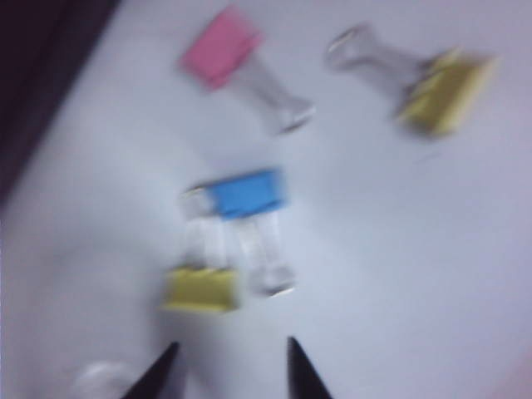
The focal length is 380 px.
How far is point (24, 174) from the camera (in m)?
0.168
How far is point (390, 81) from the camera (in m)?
0.132
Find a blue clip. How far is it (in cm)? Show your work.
Pixel: (252, 194)
Edges: (214, 203), (281, 187)
Apparent size = √((281 - 214)² + (203 - 187)²) = 69 px
Real size ≈ 2.6 cm
Depth = focal length · real size / apparent size = 380 · 2.6 / 69 = 14.3 cm
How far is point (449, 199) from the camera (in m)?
0.130
